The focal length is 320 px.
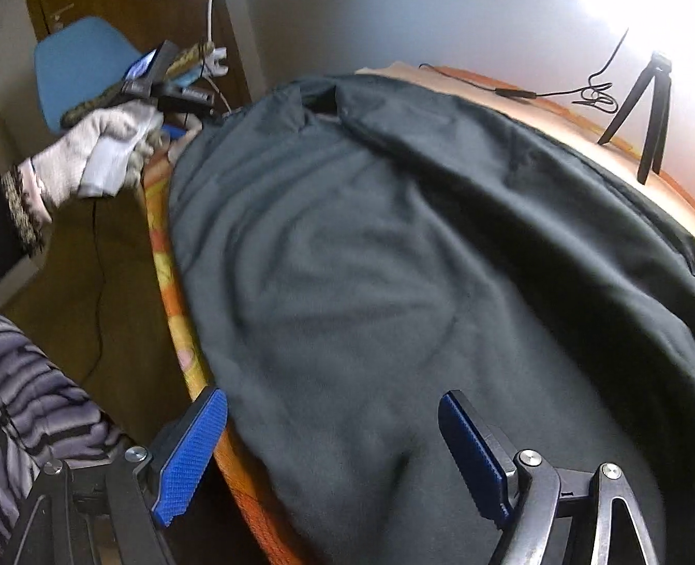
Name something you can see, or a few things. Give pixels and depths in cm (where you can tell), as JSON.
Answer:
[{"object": "pants", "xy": [404, 265], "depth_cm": 19.1}, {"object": "small tripod", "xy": [656, 117]}]

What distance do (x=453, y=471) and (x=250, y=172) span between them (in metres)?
0.286

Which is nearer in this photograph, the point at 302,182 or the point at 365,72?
the point at 302,182

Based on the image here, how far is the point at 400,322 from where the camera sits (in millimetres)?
163

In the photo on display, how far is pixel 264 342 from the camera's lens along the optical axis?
167 mm

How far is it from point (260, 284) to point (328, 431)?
0.105 metres

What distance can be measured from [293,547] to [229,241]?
203 mm

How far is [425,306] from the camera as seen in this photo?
16.9 cm

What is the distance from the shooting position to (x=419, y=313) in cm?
16.6

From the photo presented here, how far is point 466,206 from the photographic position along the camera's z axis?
0.694ft

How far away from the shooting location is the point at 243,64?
126.0cm

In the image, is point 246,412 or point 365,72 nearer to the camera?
point 246,412

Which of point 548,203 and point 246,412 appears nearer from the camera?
point 246,412

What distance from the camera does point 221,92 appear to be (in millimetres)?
1298

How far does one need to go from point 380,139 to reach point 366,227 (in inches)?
4.68

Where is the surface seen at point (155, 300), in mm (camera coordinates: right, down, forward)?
(-518, 42, 753)

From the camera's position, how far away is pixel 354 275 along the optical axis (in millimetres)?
192

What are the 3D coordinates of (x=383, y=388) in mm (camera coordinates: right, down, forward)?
(17, 48, 139)
